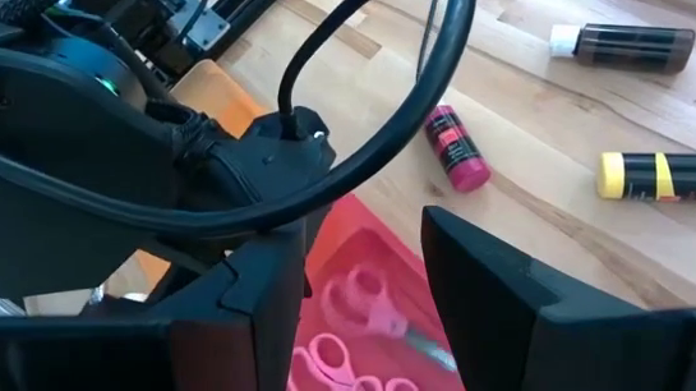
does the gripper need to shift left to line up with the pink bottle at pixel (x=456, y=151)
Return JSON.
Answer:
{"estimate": false}
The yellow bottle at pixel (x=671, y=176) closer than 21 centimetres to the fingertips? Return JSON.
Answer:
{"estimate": false}
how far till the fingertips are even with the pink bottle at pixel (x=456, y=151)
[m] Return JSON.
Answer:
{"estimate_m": 0.233}
